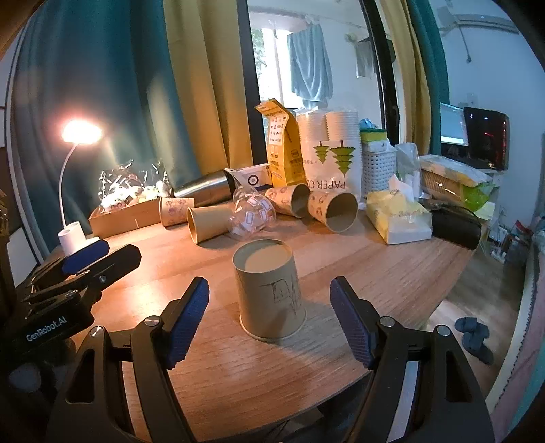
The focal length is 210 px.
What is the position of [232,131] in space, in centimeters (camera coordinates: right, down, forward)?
(-10.6, -26.3, 55.6)

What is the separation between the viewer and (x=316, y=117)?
0.42 meters

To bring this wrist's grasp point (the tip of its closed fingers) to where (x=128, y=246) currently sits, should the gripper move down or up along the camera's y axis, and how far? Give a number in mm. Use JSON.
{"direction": "up", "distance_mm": 20}

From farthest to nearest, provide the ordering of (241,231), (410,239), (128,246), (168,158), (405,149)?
(168,158)
(405,149)
(241,231)
(410,239)
(128,246)

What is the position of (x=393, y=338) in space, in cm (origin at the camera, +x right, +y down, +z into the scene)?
(4.8, 4.4, 6.2)

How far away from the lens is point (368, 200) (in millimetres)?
375

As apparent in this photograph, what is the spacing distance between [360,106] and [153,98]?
183.7 centimetres

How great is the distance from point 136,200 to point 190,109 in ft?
0.92

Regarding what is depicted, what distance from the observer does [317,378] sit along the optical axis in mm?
141

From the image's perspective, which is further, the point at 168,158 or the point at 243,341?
the point at 168,158

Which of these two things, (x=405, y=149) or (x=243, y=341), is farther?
(x=405, y=149)

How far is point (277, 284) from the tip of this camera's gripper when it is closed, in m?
0.04

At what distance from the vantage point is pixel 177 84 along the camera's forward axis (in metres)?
0.42

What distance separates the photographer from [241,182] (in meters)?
0.57

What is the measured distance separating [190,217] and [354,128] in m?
0.38

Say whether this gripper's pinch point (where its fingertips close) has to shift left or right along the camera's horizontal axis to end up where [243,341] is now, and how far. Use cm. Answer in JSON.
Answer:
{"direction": "left", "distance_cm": 2.8}

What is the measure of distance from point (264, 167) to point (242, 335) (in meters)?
0.52

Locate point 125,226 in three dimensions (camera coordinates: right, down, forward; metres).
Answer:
(-0.384, 0.009, 0.467)

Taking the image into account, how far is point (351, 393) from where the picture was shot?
0.12 metres

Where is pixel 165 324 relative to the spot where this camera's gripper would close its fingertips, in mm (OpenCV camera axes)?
(-46, 7, -55)

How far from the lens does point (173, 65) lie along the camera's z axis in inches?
15.08

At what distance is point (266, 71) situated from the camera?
154.8 cm

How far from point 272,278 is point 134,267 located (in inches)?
4.21

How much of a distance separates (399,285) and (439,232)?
0.505 ft

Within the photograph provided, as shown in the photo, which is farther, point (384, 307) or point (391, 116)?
point (391, 116)

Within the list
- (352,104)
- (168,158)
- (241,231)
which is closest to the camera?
(241,231)

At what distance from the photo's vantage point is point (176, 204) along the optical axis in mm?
455
